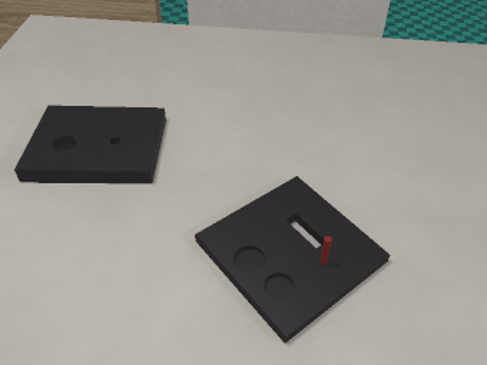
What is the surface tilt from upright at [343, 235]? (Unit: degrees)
90
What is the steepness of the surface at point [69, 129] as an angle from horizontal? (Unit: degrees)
2
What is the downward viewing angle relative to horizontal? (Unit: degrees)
46
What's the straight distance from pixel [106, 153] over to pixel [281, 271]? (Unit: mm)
179
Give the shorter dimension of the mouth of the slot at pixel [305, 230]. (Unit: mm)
10
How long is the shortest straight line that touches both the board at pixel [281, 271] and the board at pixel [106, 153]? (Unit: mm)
71
